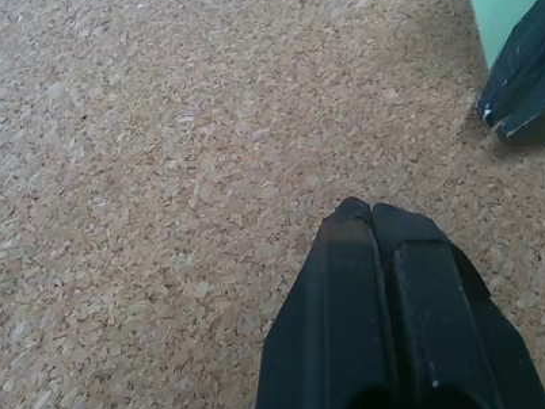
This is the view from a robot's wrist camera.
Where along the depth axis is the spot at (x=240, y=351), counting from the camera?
9.7 cm
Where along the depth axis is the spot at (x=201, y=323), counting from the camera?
10.1 cm
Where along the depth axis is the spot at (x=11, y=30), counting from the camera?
16.1 cm
